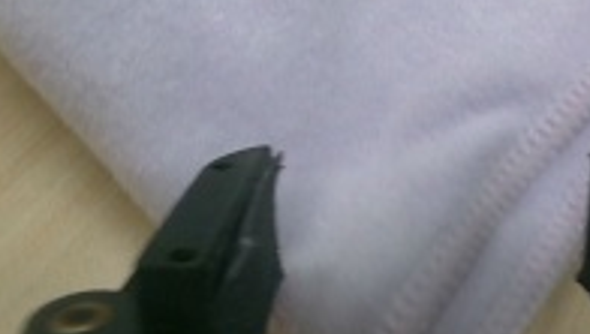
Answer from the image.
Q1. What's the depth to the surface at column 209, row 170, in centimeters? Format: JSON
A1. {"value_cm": 9.5}

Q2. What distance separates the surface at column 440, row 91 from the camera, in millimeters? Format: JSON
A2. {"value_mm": 145}

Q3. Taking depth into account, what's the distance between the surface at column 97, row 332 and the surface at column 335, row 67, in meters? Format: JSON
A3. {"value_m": 0.093}

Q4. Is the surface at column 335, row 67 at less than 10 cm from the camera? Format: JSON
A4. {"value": false}

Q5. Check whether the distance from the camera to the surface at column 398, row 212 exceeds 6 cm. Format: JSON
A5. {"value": true}

